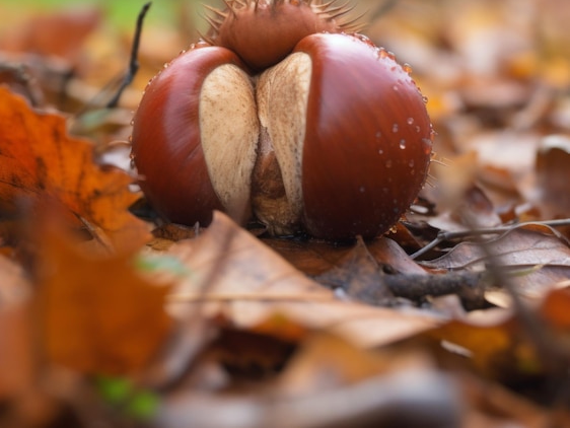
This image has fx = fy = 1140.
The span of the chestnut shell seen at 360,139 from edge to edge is 2.1 cm.
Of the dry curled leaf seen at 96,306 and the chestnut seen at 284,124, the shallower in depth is the dry curled leaf.
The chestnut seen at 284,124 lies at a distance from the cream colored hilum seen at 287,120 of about 0.1 cm.
